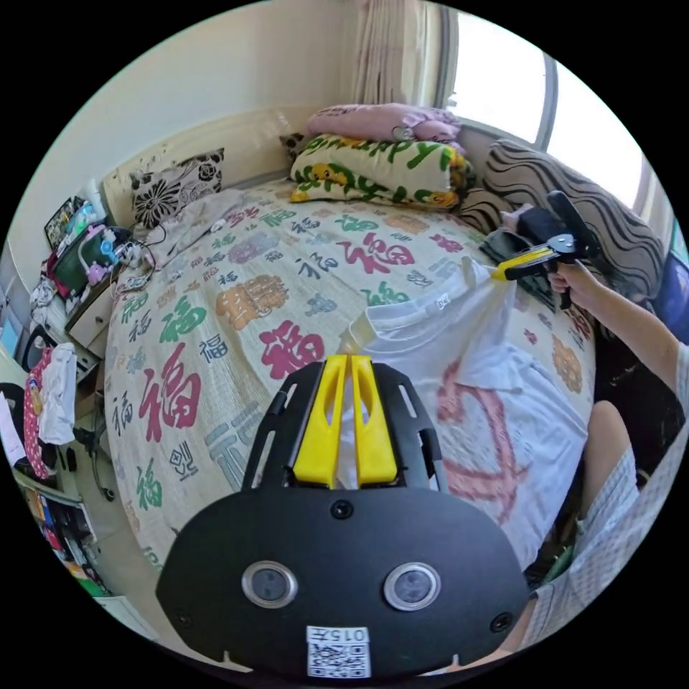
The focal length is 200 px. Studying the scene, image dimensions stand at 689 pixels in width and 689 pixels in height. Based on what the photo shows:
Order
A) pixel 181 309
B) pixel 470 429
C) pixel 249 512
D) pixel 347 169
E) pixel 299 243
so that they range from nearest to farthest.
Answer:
1. pixel 249 512
2. pixel 470 429
3. pixel 181 309
4. pixel 299 243
5. pixel 347 169

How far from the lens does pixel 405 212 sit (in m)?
0.810

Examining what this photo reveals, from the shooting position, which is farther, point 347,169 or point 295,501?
point 347,169

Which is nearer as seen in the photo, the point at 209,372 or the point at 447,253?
the point at 209,372

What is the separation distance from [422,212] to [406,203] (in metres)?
0.091

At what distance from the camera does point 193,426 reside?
1.026ft

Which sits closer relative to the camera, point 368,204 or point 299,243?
point 299,243

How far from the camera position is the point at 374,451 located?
6.7 cm

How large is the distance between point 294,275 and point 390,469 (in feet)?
1.803

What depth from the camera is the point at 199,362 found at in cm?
38.5

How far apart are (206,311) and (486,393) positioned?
71.3cm

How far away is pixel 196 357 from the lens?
0.391m

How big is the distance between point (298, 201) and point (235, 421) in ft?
3.309

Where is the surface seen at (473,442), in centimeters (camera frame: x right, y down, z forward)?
(23.5, 17.1, 30.9)

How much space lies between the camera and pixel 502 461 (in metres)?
0.284

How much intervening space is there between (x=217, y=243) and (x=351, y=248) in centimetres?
56.7

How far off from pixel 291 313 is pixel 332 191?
2.608 ft

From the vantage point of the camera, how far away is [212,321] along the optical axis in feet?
1.470

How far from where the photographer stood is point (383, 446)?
6.9cm

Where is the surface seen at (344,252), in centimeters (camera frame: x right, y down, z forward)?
(-0.6, -30.4, 58.2)

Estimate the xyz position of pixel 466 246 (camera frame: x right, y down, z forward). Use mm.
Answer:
(495, -428, 679)

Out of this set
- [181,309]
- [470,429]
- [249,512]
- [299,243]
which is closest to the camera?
[249,512]

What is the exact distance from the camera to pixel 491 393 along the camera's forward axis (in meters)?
0.357
